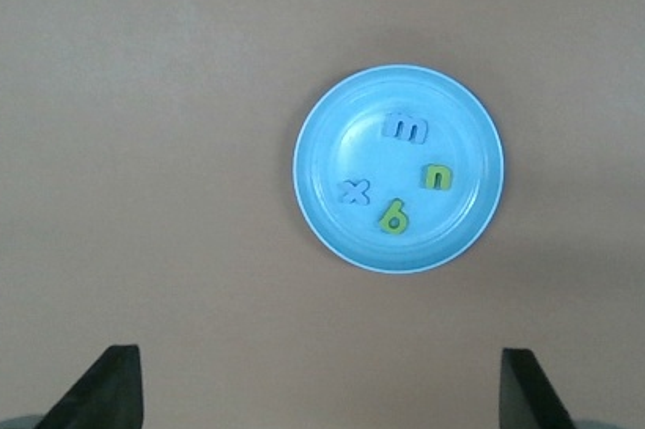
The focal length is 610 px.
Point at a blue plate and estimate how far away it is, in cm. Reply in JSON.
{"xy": [324, 216], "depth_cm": 59.7}
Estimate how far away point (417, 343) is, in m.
0.617
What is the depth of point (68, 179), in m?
0.605
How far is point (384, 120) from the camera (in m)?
0.597
